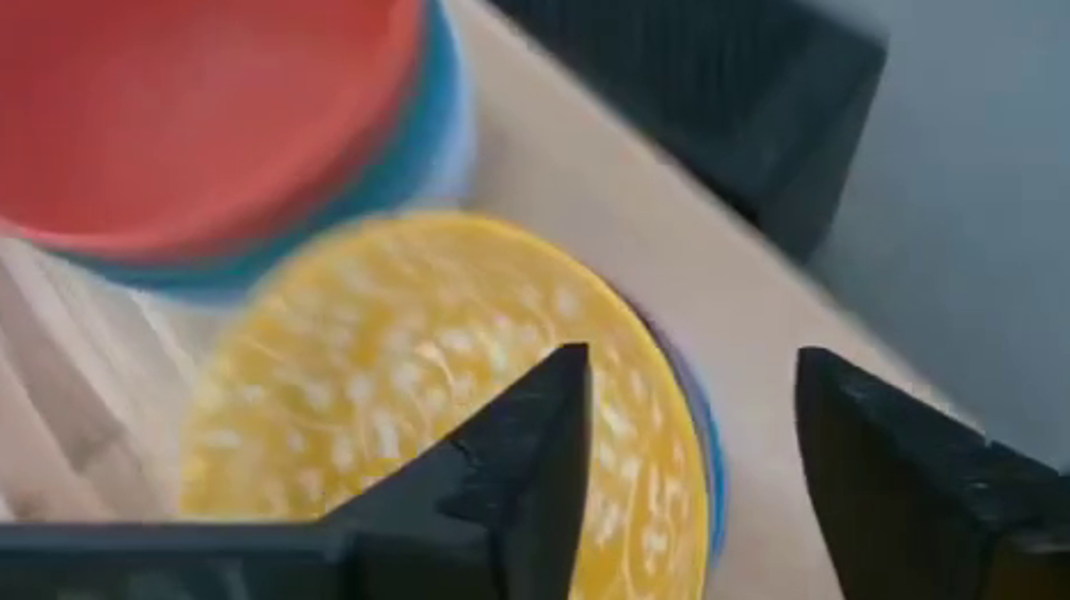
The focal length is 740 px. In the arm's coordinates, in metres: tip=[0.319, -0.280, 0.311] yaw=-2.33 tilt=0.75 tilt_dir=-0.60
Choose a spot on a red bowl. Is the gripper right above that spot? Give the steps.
Red bowl: at (175, 42)
Where the gripper would land: (723, 479)
Error right in the image ≈ -0.184 m
Error up in the image ≈ 0.142 m
Image right, in the arm's axes = (cos(yaw), sin(yaw)) = (cos(-2.33), sin(-2.33)) = (-0.688, -0.725)
Image up, in the arm's axes = (-sin(yaw), cos(yaw)) = (0.725, -0.688)
Move = error right × image right + error up × image up = -0.184 × (-0.688, -0.725) + 0.142 × (0.725, -0.688) = (0.230, 0.036) m
Target = tip + move = (0.319, -0.280) + (0.230, 0.036) = (0.549, -0.244) m
Length of the move = √(0.230² + 0.036²) = 0.233 m
Lined up (within 0.02 m)? 0.233 ≥ 0.02, so no
